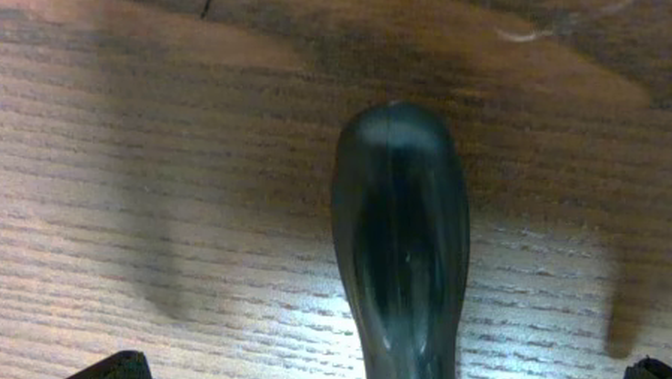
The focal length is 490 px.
Measured from the camera, point x=506, y=33 is eight centimetres away.
Seen from the camera, point x=567, y=27 lies at a depth of eight centimetres.
Point x=36, y=176 and point x=641, y=93 are twelve centimetres apart.
The z-distance from the camera to point x=548, y=288 is nine centimetres.
Point x=9, y=48 has a depth from the camera of ten centimetres.
